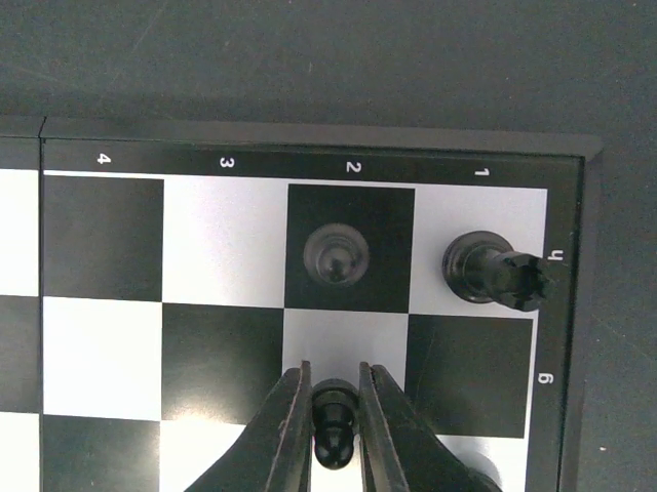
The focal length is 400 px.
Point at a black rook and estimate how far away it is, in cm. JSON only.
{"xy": [493, 271], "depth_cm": 7.7}
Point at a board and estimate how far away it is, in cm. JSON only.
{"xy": [104, 241], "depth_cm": 10.2}
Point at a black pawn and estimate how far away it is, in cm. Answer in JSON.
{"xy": [334, 422], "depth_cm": 8.8}
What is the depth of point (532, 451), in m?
0.103
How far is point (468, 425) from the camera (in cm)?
10.2
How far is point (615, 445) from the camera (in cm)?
11.9
